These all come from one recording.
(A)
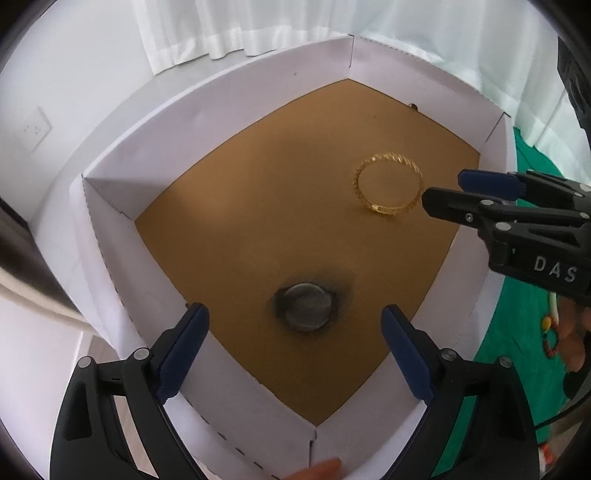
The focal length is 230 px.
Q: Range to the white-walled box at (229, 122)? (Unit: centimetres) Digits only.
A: 25
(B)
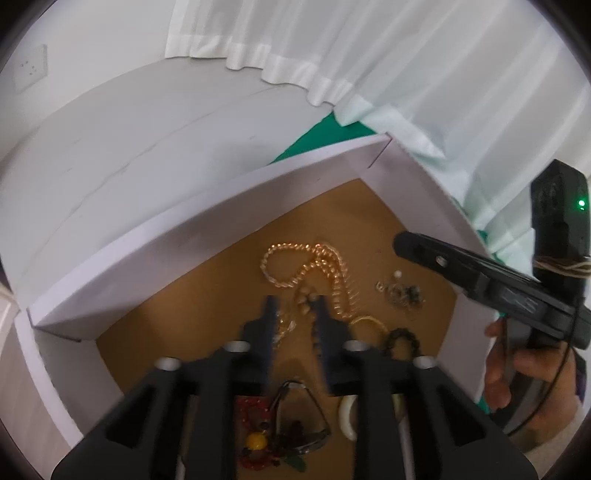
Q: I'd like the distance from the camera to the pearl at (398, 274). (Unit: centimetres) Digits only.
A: 29
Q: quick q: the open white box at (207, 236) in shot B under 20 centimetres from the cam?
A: yes
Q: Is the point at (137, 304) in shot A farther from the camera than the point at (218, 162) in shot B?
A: no
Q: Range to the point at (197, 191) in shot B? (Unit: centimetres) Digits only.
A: 26
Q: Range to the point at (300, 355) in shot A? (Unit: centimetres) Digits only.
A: 16
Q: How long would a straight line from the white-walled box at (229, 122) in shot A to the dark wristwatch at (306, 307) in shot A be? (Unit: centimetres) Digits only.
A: 23
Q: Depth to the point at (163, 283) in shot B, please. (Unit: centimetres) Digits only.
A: 17
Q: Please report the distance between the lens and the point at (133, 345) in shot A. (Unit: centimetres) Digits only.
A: 9
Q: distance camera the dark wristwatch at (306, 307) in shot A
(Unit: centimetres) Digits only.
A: 17
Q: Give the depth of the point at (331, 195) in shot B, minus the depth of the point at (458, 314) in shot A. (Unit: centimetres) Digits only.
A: 21
